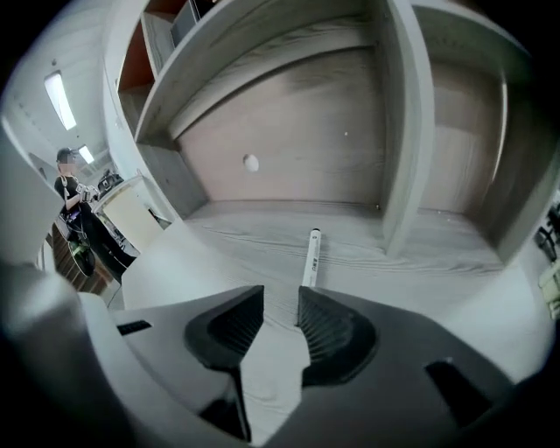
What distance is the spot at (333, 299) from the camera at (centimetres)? ~7.8 centimetres.
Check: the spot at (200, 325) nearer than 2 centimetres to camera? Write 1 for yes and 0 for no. 0
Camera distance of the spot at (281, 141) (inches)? ~8.7 inches.
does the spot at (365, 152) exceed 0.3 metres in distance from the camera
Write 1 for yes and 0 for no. 0
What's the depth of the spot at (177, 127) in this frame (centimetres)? ~28.8 centimetres.
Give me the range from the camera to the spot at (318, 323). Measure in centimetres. ~7.8 centimetres.
